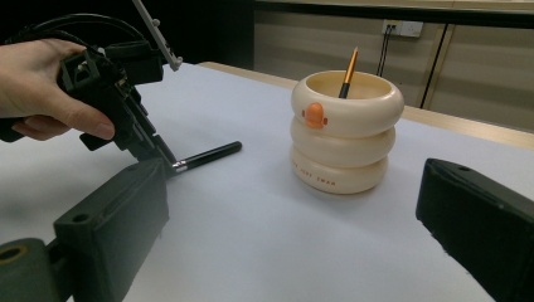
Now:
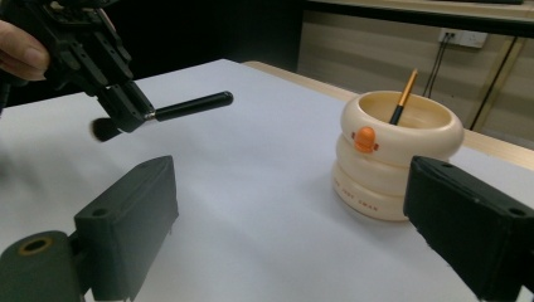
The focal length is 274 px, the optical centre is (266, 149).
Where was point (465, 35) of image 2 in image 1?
[404, 26]
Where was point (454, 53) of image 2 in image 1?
[396, 43]
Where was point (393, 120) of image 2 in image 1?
[341, 96]
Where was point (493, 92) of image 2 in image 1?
[433, 76]
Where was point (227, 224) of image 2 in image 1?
[188, 219]
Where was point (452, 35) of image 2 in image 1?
[393, 27]
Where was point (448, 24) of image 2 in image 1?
[385, 15]
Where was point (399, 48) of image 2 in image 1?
[348, 42]
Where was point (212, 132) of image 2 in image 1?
[167, 132]
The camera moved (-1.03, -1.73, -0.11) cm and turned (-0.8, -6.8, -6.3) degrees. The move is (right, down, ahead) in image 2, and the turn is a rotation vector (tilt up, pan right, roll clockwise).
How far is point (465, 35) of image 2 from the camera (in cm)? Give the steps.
Same point in image 1: (404, 26)
Lens distortion: small
Corrected for the turn = (404, 26) rotated by (0.8, 6.8, 6.3) degrees = (463, 31)
Shift in y = 31 - 35 = -4 px, too small to triangulate
Depth by eye: about 115.6 cm
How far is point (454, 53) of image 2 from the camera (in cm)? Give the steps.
Same point in image 1: (396, 43)
Lens distortion: small
Corrected for the turn = (396, 43) rotated by (0.8, 6.8, 6.3) degrees = (452, 49)
Shift in y = 49 - 53 = -4 px, too small to triangulate
Depth by eye: about 121.7 cm
